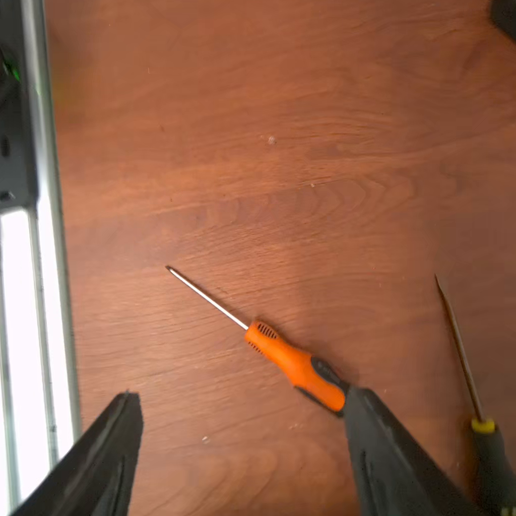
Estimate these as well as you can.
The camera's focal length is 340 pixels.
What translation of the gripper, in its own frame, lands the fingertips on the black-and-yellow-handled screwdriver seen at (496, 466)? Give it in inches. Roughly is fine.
Right 6 inches, then down 6 inches, then forward 3 inches.
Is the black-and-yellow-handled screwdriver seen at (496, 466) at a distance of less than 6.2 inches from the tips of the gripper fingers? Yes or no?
No.
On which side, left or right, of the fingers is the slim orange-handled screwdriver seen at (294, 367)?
Right.
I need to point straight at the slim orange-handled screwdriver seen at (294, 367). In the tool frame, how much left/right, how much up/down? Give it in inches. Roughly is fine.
Right 1 inch, then down 4 inches.
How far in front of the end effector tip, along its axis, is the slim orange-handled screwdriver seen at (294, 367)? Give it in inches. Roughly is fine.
4 inches.
